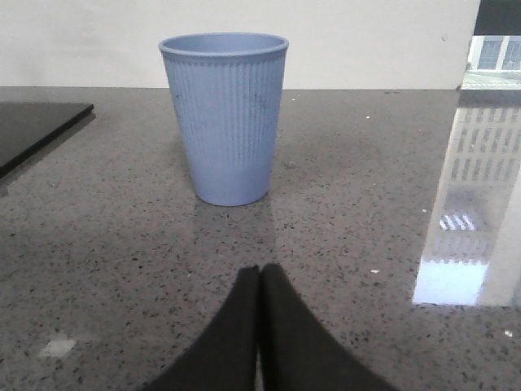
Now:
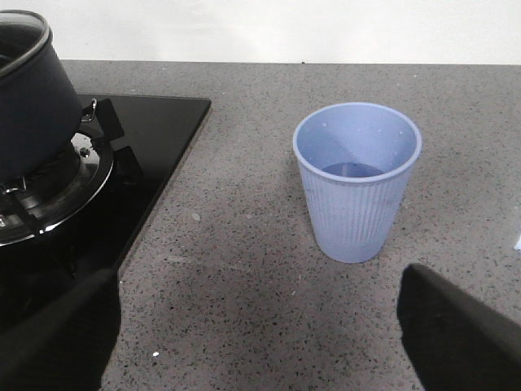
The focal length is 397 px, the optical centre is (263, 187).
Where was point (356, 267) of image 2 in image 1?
[238, 209]
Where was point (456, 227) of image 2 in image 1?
[340, 177]
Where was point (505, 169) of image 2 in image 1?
[381, 142]
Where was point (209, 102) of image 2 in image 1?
[91, 105]
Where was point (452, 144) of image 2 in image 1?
[333, 130]
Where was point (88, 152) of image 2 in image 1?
out of view
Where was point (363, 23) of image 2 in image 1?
hidden
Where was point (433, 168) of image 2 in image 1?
[317, 143]
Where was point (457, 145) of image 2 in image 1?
[338, 130]
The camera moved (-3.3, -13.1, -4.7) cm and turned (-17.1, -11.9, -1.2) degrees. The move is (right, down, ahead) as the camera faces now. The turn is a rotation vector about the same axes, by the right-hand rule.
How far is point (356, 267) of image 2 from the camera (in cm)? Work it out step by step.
Match in image 1: (238, 209)
Lens distortion: small
Corrected for the turn = (238, 209) rotated by (17.1, 11.9, 1.2) degrees = (323, 88)
Shift in y = 88 - 267 = -179 px
Pixels from centre = 88 - 187 = -99 px
Depth = (focal length * move down - pixels from centre * move ahead) / shift = (397 * (-13.1) - (-99) * (-4.7)) / (-179) = (-5200.7 - 465.3) / (-179) = -5666 / (-179) = 31.7 cm
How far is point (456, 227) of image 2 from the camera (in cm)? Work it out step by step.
Match in image 1: (340, 177)
Lens distortion: small
Corrected for the turn = (340, 177) rotated by (17.1, 11.9, 1.2) degrees = (440, 51)
Shift in y = 51 - 227 = -176 px
Pixels from centre = 51 - 187 = -136 px
Depth = (focal length * move down - pixels from centre * move ahead) / shift = (397 * (-13.1) - (-136) * (-4.7)) / (-176) = (-5200.7 - 639.2) / (-176) = -5839.9 / (-176) = 33.2 cm
